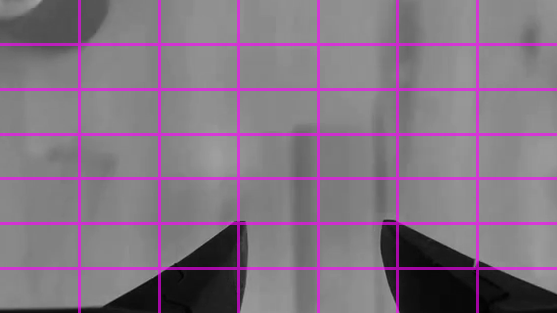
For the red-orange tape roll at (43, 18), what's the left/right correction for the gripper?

114 millimetres left

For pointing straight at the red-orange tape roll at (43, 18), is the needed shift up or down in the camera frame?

up

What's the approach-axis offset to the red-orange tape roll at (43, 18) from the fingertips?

approximately 56 millimetres

